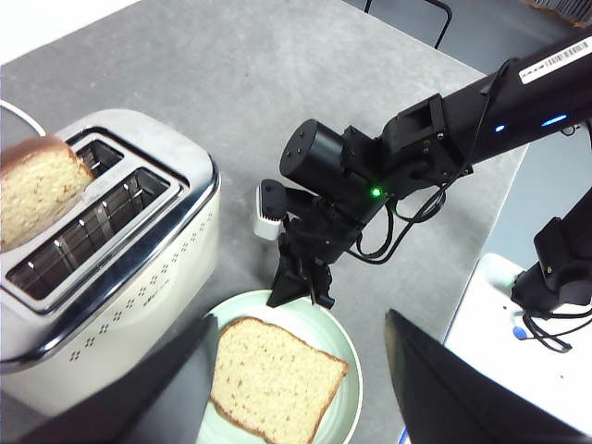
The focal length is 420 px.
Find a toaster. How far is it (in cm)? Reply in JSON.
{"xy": [97, 286], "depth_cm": 31.6}
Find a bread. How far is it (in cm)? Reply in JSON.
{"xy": [276, 384], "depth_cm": 43.6}
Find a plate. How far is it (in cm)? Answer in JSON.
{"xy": [307, 321], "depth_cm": 52.1}
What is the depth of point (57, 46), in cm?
73.3
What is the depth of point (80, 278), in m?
0.316
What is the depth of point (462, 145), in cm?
33.5
